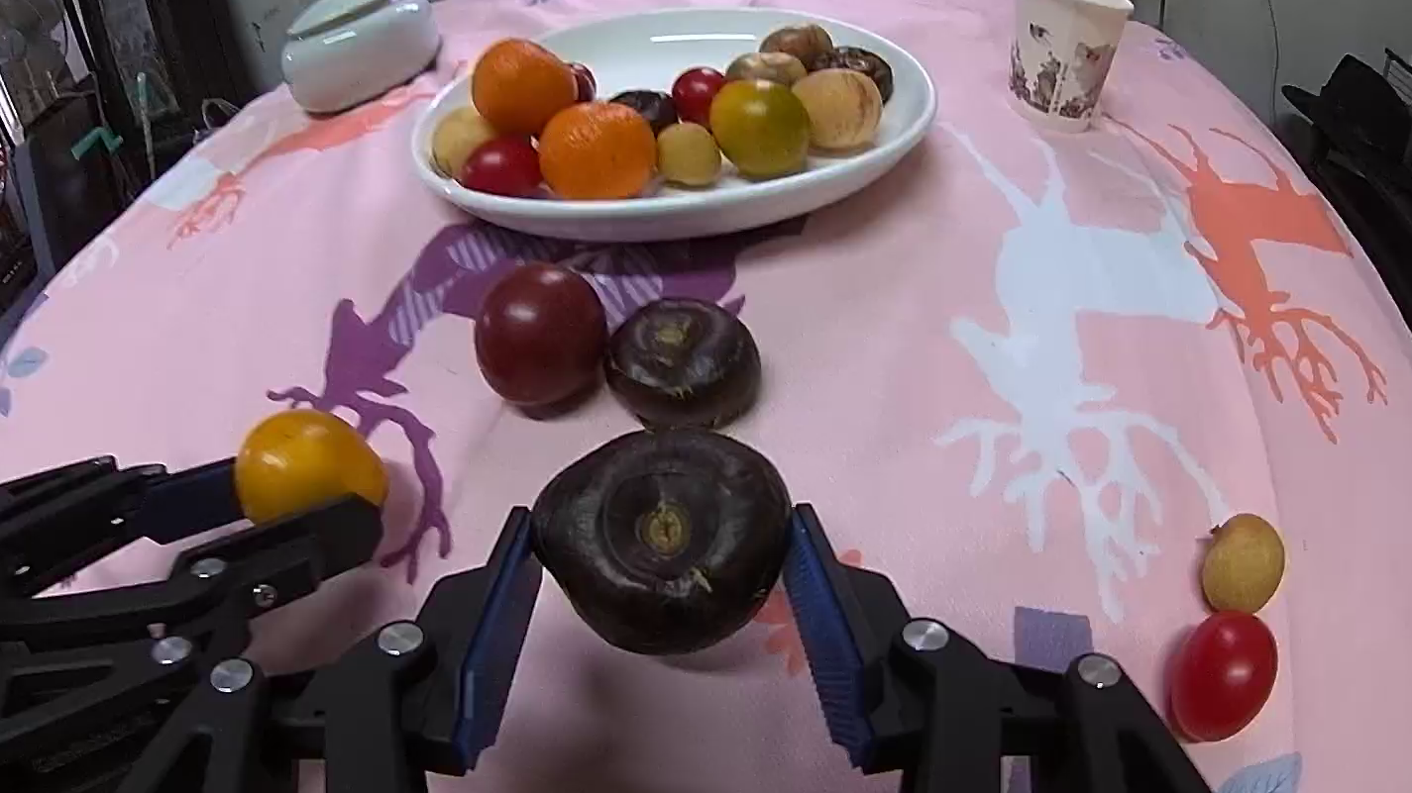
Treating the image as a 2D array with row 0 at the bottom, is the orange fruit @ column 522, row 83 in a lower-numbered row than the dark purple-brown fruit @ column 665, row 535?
No

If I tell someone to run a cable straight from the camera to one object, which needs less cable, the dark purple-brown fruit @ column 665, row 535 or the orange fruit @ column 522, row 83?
The dark purple-brown fruit

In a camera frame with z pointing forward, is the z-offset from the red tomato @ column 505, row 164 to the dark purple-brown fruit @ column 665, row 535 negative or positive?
Negative

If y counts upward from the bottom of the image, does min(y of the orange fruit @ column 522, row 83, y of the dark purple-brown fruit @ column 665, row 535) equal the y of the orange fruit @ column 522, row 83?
No

